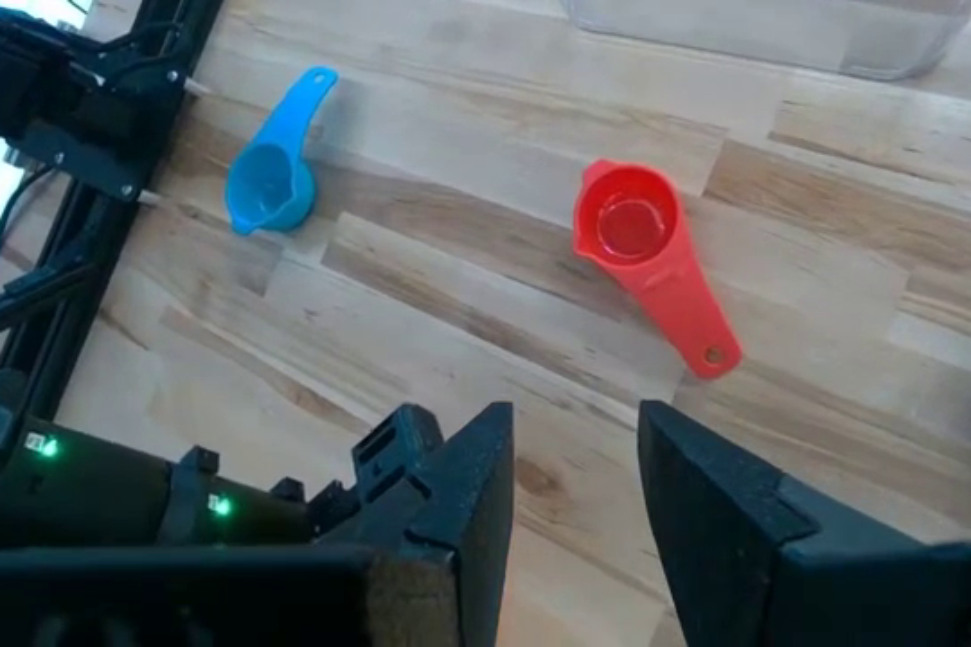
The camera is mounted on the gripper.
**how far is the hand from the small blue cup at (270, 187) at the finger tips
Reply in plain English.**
The small blue cup at (270, 187) is located 417 millimetres from the end effector's fingertips.

